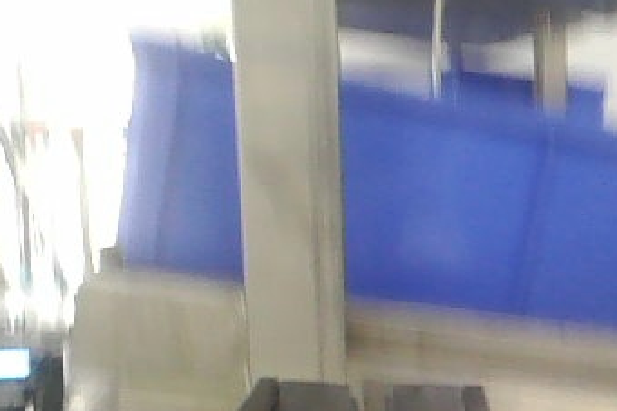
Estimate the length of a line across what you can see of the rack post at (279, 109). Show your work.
Real size ≈ 6.2 cm
Opposite edges: (238, 112), (337, 107)
Apparent size = √((337 - 238)² + (112 - 107)²) = 99 px
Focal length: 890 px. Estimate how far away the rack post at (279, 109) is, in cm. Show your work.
Distance = focal length × real size / apparent size = 890 × 6.2 / 99 = 55.7 cm
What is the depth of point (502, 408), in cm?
59.3
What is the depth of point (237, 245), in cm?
64.8
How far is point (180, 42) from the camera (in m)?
0.615
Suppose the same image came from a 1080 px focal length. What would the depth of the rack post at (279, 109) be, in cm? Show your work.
Distance = focal length × real size / apparent size = 1080 × 6.2 / 99 = 67.6 cm
